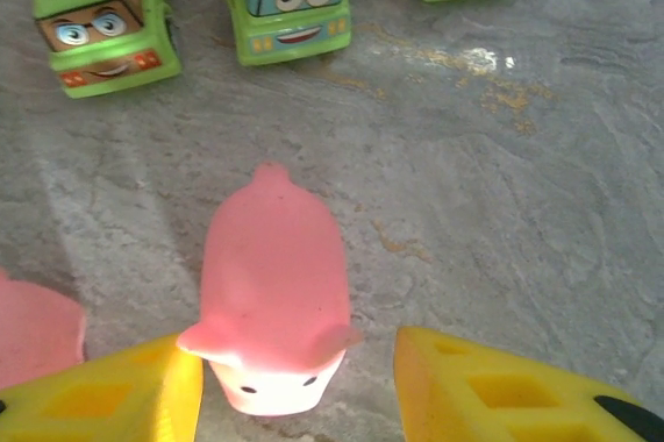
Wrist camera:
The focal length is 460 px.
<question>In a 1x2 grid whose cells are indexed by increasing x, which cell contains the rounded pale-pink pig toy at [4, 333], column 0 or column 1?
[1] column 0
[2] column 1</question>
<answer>1</answer>
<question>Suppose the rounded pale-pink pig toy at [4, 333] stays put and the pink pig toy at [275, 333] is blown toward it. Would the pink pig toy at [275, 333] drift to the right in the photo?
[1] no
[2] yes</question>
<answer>1</answer>
